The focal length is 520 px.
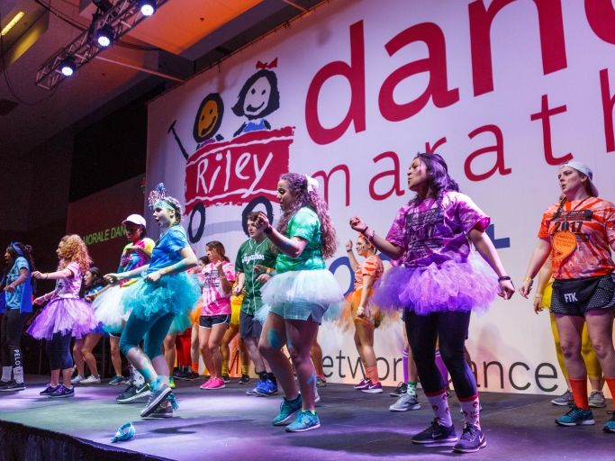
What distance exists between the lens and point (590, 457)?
2.21 m

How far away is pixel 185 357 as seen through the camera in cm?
775

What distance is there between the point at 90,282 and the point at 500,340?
16.6 ft

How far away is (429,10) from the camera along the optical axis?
18.7ft

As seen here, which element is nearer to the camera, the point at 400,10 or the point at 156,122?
the point at 400,10

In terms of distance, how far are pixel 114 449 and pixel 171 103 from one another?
7868 millimetres

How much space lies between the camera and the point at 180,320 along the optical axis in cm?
394

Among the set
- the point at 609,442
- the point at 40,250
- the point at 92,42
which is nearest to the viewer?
the point at 609,442

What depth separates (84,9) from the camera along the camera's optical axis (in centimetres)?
805

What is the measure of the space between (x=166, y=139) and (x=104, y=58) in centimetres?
171

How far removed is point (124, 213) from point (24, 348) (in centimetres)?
310

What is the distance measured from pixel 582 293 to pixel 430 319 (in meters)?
1.05

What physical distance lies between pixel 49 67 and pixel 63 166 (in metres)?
5.04

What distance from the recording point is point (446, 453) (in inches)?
93.1

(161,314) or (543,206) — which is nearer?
(161,314)

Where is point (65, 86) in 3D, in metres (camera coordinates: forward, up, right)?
(10.47, 2.86, -4.83)

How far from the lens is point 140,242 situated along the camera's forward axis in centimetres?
448

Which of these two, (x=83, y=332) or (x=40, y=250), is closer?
(x=83, y=332)

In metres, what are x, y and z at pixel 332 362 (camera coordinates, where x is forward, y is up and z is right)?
(6.13, -1.54, 0.30)

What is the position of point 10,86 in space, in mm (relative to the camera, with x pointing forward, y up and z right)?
(10408, 2847, -5890)

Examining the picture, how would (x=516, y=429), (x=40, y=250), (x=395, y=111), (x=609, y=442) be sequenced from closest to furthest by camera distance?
(x=609, y=442)
(x=516, y=429)
(x=395, y=111)
(x=40, y=250)

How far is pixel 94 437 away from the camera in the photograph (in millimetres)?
2888

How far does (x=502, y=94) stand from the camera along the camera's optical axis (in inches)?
196
